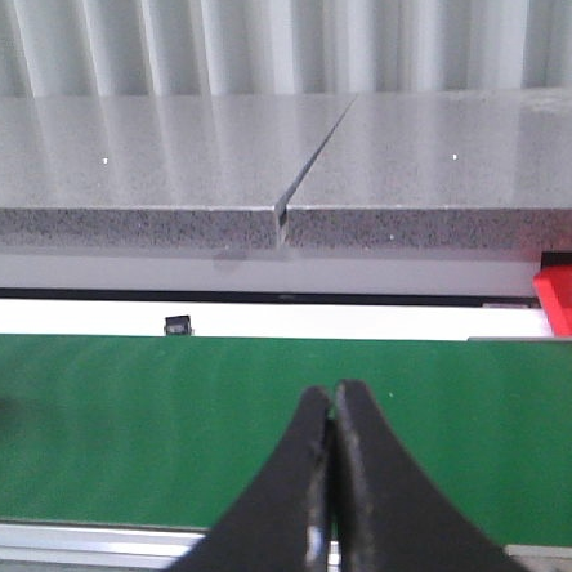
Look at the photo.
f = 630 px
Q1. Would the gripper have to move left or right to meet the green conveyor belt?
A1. left

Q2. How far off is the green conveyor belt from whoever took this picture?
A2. 31.5 centimetres

